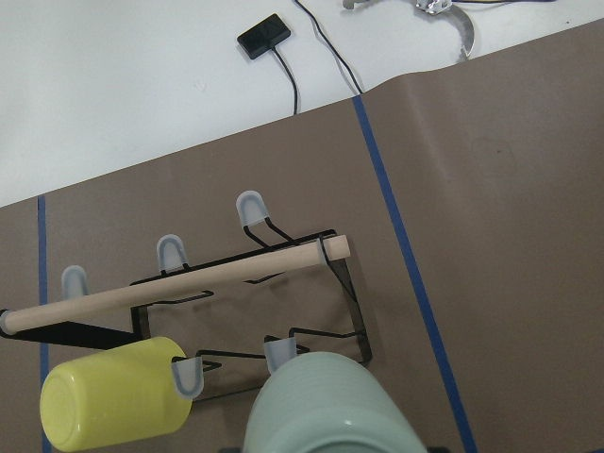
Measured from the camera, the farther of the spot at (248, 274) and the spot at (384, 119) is the spot at (384, 119).
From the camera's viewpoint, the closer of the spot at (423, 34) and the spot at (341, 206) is the spot at (341, 206).
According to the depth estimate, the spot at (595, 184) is 0.428 m from the camera.
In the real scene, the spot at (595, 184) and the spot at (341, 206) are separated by 0.250 m, point to point.
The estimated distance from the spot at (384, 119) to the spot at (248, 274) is 0.290 m.
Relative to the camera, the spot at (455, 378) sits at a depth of 0.401 m.
